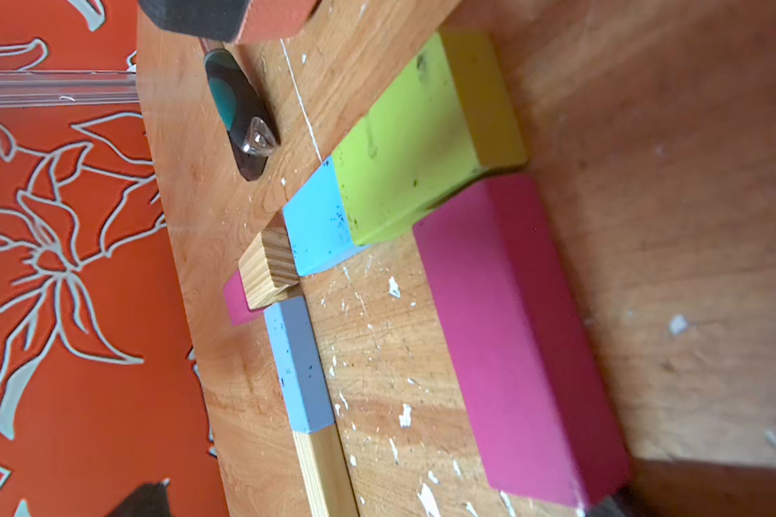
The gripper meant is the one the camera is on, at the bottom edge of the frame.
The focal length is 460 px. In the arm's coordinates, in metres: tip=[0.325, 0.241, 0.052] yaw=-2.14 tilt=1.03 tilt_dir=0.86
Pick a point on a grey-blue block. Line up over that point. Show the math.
Grey-blue block: at (288, 321)
Going straight down, the gripper lands at: (475, 457)
Offset right in the image ≈ -0.135 m
Offset up in the image ≈ -0.029 m, ignoring height (the point only appears above the landing spot because of the viewpoint)
Image right, in the arm's axes = (cos(yaw), sin(yaw)) = (cos(-2.14), sin(-2.14)) = (-0.539, -0.842)
Image up, in the arm's axes = (-sin(yaw), cos(yaw)) = (0.842, -0.539)
Move = offset right × image right + offset up × image up = -0.135 × (-0.539, -0.842) + (-0.029) × (0.842, -0.539) = (0.048, 0.129) m
New position = tip + move = (0.325, 0.241) + (0.048, 0.129) = (0.373, 0.370) m
Distance to move = √(0.048² + 0.129²) = 0.138 m
Lined up already (within 0.02 m)? 0.138 ≥ 0.02, so no
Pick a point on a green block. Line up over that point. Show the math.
Green block: at (437, 134)
Going straight down, the gripper lands at: (475, 457)
Offset right in the image ≈ -0.018 m
Offset up in the image ≈ 0.068 m
Image right, in the arm's axes = (cos(yaw), sin(yaw)) = (cos(-2.14), sin(-2.14)) = (-0.539, -0.842)
Image up, in the arm's axes = (-sin(yaw), cos(yaw)) = (0.842, -0.539)
Move = offset right × image right + offset up × image up = -0.018 × (-0.539, -0.842) + 0.068 × (0.842, -0.539) = (0.067, -0.021) m
New position = tip + move = (0.325, 0.241) + (0.067, -0.021) = (0.392, 0.220) m
Distance to move = √(0.067² + (-0.021)²) = 0.070 m
Lined up already (within 0.02 m)? 0.070 ≥ 0.02, so no
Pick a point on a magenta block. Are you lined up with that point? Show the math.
Magenta block: at (546, 429)
Going straight down, the gripper lands at: (475, 457)
Offset right in the image ≈ 0.017 m
Offset up in the image ≈ 0.020 m
Image right, in the arm's axes = (cos(yaw), sin(yaw)) = (cos(-2.14), sin(-2.14)) = (-0.539, -0.842)
Image up, in the arm's axes = (-sin(yaw), cos(yaw)) = (0.842, -0.539)
Move = offset right × image right + offset up × image up = 0.017 × (-0.539, -0.842) + 0.020 × (0.842, -0.539) = (0.008, -0.025) m
New position = tip + move = (0.325, 0.241) + (0.008, -0.025) = (0.333, 0.216) m
Distance to move = √(0.008² + (-0.025)²) = 0.026 m
Lined up (within 0.02 m)? 0.026 ≥ 0.02, so no
